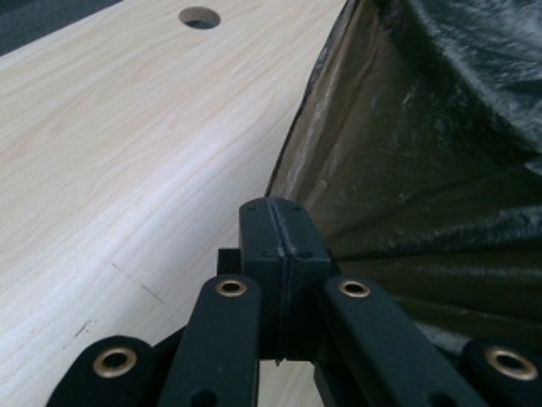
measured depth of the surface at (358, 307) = 6.8 cm
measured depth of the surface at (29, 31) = 134.6 cm
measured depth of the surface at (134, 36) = 38.8 cm
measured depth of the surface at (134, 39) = 38.5 cm
